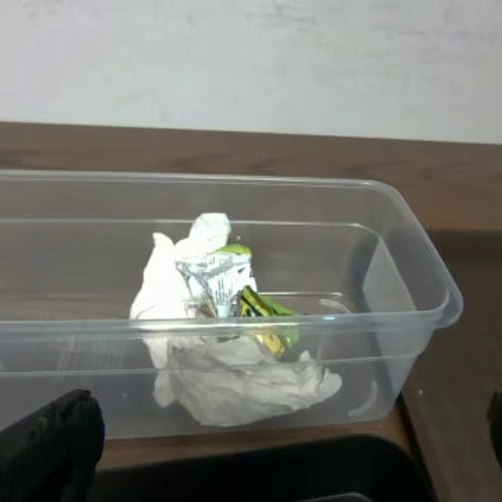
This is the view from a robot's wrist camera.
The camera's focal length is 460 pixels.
Operator: The crumpled tissue at x=216, y=347 — how far ahead of the fingertips along the approach axis in mm? A rough figure will do. Reply in plain English.
Robot: 99 millimetres from the fingertips.
Operator: how much left or right till im lined up with the crumpled tissue at x=216, y=347
[mm] A rough figure will do. Reply in plain English.
Robot: Probably 35 millimetres left.
